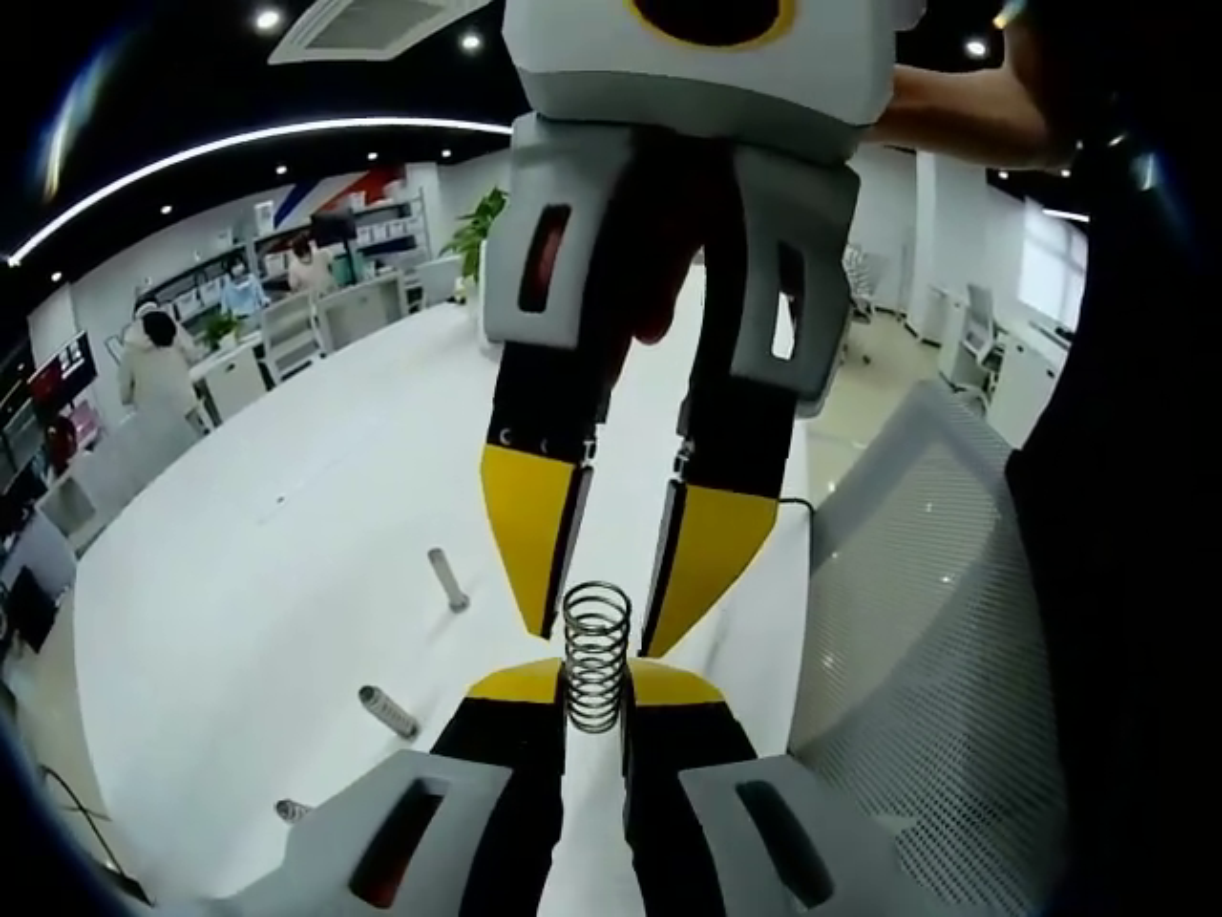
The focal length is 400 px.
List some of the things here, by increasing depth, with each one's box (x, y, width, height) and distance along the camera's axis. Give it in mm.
green potted plant: [441, 187, 67, 98], 713 mm
white office chair: [416, 256, 46, 50], 1406 mm
white office chair: [260, 292, 65, 94], 2128 mm
white office chair: [846, 250, 42, 115], 2322 mm
black monitor: [311, 208, 46, 40], 2854 mm

